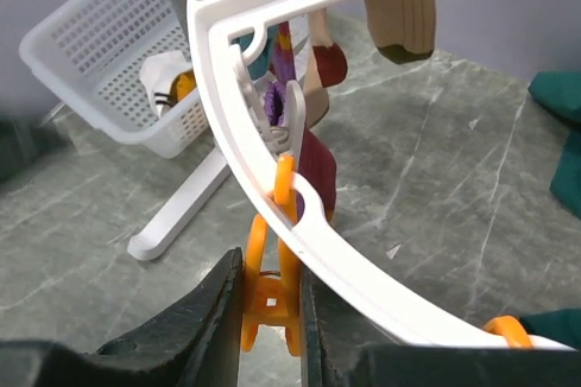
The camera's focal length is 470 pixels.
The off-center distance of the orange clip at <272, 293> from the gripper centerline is 0.001 m right.
